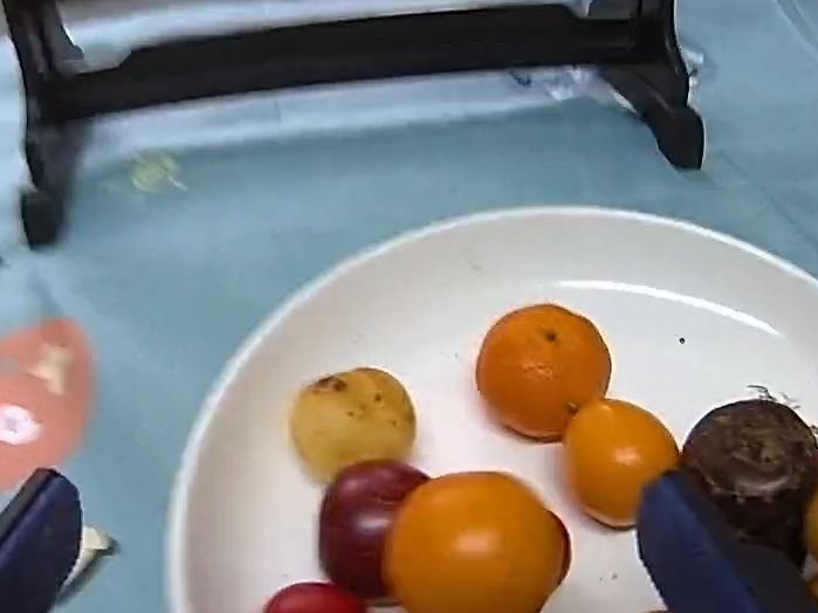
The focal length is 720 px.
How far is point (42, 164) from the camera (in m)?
0.330
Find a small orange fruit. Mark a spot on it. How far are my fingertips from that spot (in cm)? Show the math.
Where the fingertips would meet: pixel (354, 459), depth ≈ 13.1 cm
Small orange fruit: pixel (541, 366), depth ≈ 21.6 cm
Ahead = object depth − fingertip depth = 21.6 − 13.1 = 8.5 cm
Right of the fingertips ≈ 5.7 cm
Down from the fingertips ≈ -0.5 cm
Total distance = √(ahead² + right² + down²) = √(8.5² + 5.7² + (-0.5)²) = 10.2 cm
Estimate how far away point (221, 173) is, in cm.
35.9
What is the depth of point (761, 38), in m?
0.466
